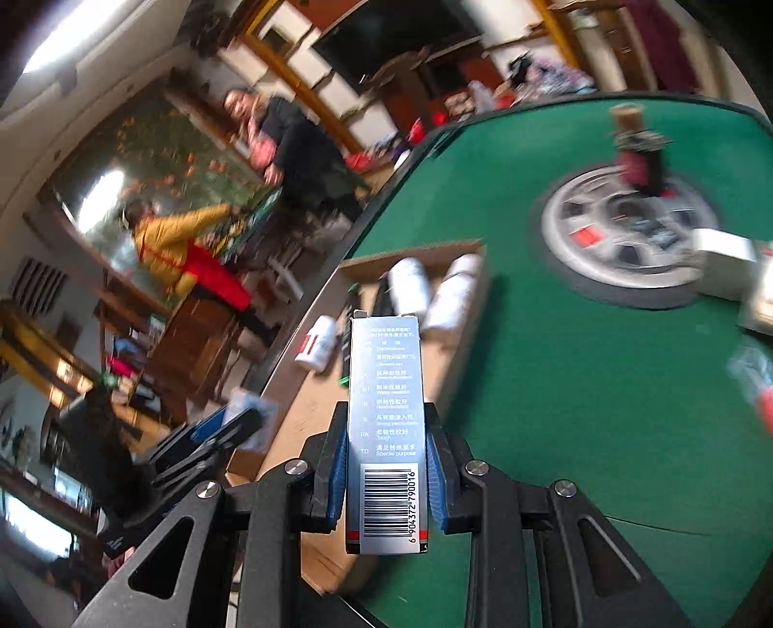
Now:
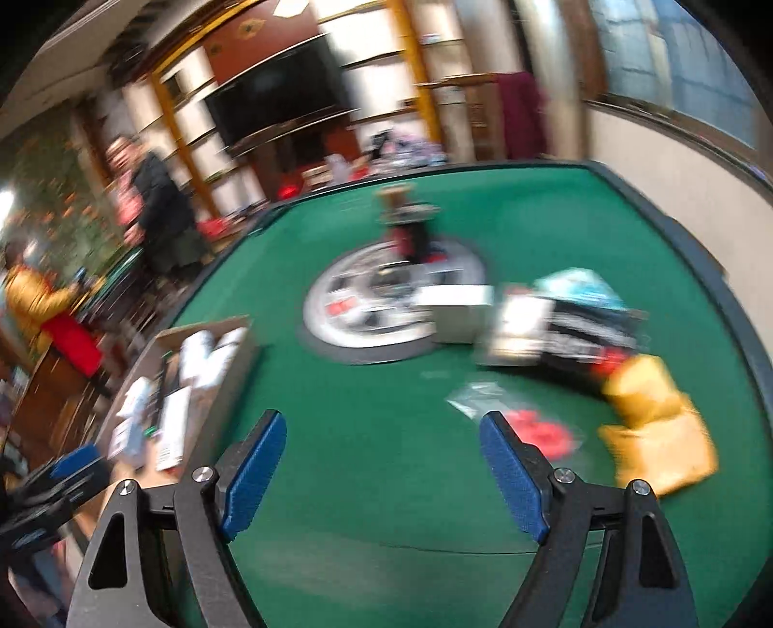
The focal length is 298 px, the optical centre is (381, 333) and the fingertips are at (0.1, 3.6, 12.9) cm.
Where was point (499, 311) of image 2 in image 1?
[763, 272]
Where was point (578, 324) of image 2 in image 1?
out of view
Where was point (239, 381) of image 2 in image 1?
[476, 321]
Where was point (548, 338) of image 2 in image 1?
out of view
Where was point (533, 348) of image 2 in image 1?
out of view
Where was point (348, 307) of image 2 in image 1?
[596, 238]
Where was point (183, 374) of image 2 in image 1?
[398, 310]
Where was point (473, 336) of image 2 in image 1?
[739, 294]
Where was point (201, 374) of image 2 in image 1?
[428, 311]
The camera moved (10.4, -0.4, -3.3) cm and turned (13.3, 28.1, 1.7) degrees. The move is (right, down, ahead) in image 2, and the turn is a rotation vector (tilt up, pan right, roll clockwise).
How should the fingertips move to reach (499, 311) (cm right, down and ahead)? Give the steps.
In image 1: (763, 272)
Lens distortion: too large to triangulate
Depth by eye ≈ 22.4 cm
Right of the camera ≈ 9.4 cm
Down from the camera ≈ -1.7 cm
Offset = (right, down, depth) - fingertips = (9.4, -1.7, 22.4) - (0.1, 3.6, 12.9) = (9.3, -5.3, 9.5) cm
If I closed now, would that point be between the fingertips? no
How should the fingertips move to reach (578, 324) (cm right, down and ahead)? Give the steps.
In image 1: out of view, so can't triangulate
Depth by eye ≈ 17.4 cm
Right of the camera ≈ 13.7 cm
Down from the camera ≈ -0.6 cm
Offset = (right, down, depth) - fingertips = (13.7, -0.6, 17.4) - (0.1, 3.6, 12.9) = (13.6, -4.2, 4.5) cm
If I closed now, would that point be between the fingertips? no
